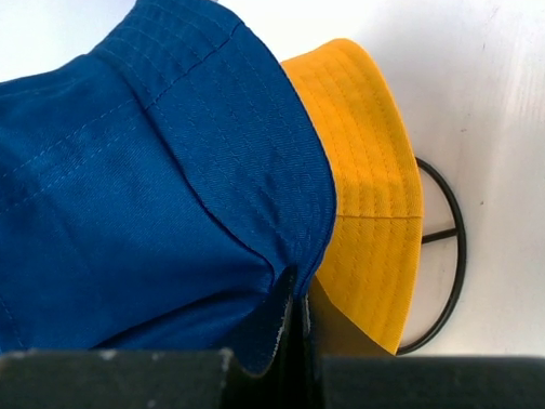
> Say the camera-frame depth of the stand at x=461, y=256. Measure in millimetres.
244 millimetres
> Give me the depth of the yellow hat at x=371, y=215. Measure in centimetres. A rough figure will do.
17 centimetres
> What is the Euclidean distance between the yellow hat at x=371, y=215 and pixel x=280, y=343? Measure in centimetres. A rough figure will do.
10 centimetres
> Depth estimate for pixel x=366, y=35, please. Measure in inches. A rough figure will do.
14 inches
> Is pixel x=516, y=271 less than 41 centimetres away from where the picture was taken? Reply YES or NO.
YES
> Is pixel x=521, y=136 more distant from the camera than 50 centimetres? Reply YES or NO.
NO
